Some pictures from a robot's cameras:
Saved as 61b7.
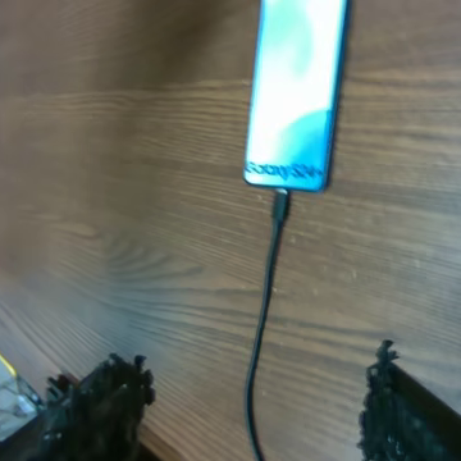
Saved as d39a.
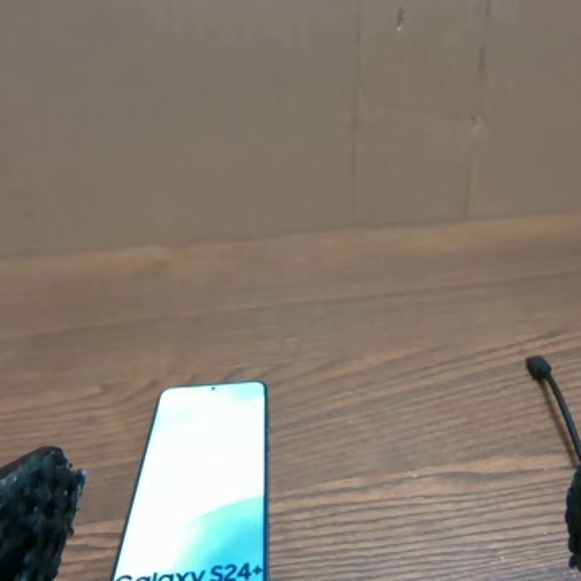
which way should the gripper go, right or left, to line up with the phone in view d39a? left
